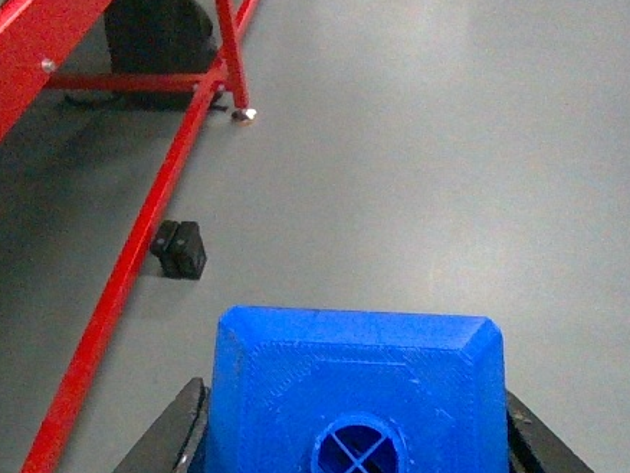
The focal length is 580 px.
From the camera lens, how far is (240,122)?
1921 mm

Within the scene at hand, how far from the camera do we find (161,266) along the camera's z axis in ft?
4.729

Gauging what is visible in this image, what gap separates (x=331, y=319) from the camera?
0.284ft

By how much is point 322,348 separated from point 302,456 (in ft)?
0.049

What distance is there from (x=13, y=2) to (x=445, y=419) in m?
0.872

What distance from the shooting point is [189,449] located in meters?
0.078

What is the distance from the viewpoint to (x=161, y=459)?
0.249 feet

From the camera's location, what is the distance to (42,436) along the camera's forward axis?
1.033m

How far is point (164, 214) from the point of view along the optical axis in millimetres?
1633

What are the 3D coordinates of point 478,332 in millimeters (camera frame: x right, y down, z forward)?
(24, 14, 84)

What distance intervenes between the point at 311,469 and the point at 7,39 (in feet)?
2.673

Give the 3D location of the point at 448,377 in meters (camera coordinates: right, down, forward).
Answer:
(0.018, 0.019, 0.079)

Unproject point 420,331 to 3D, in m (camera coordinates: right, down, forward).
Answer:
(0.015, 0.014, 0.084)

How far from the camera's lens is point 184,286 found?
1.452 metres

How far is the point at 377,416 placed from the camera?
7.8 cm
